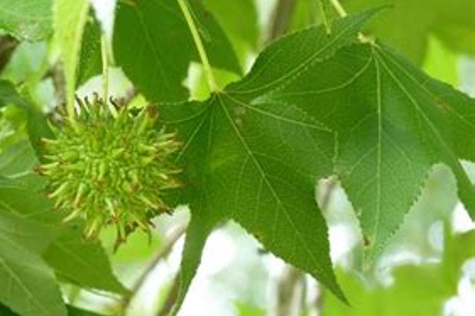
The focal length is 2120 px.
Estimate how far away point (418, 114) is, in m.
0.549
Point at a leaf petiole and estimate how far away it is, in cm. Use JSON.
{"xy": [185, 10], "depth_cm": 51.6}
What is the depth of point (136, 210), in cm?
52.1
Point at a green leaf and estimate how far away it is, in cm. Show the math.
Position in the image: (262, 159)
Opposite edges: (181, 301), (293, 34)
Apparent size = √((293 - 181)² + (301 - 34)²) = 290 px
Physical size ≈ 7.3 cm
Depth = focal length · physical size / apparent size = 2120 · 7.3 / 290 = 53.4 cm
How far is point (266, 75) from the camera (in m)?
0.533
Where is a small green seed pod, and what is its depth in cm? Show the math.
Position in the image: (110, 166)
Opposite edges: (61, 120), (158, 213)
Apparent size = √((158 - 61)² + (213 - 120)²) = 134 px
Physical size ≈ 3.3 cm
Depth = focal length · physical size / apparent size = 2120 · 3.3 / 134 = 52.2 cm
